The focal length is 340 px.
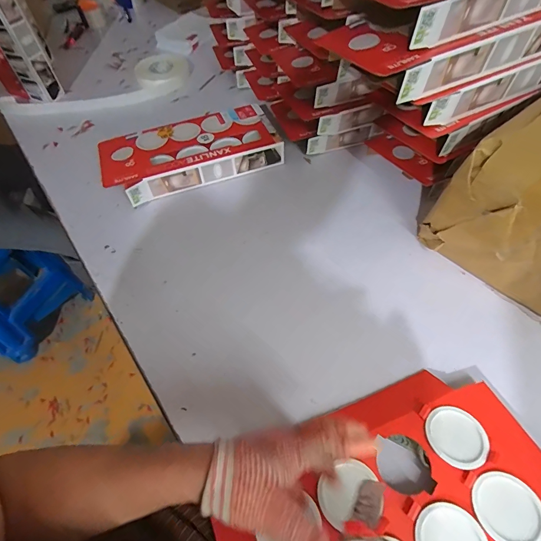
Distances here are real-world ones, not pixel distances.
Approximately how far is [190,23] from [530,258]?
1.22 metres

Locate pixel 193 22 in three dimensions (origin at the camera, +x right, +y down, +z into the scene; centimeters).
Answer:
(-25.6, -82.8, 111.9)

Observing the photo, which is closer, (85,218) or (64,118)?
(85,218)

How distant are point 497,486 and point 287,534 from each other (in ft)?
0.96

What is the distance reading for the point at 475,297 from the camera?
555 mm

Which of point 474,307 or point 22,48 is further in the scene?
point 22,48

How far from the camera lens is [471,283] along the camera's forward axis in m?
0.57

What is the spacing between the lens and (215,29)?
1.00m

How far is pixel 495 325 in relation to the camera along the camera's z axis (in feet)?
1.74

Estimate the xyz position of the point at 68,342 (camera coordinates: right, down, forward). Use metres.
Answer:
(-0.876, 0.312, 1.453)

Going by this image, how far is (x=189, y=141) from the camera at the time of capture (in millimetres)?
764

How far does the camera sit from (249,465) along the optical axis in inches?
11.01

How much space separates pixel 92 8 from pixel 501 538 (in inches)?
74.93

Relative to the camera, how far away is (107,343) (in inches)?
53.29

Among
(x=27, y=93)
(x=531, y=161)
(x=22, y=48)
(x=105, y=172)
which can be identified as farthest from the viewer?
(x=27, y=93)

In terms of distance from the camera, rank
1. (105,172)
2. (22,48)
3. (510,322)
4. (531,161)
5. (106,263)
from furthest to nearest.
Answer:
(22,48) > (105,172) > (106,263) > (510,322) > (531,161)

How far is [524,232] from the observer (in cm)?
47.1

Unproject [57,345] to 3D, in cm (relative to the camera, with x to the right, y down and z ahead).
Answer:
(-92.4, 32.6, 145.5)

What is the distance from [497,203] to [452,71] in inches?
7.99

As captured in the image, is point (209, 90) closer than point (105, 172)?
No

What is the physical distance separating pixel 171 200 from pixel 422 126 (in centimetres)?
50.2

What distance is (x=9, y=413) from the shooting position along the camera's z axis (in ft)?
4.02

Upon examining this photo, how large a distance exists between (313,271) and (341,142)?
1.198 ft
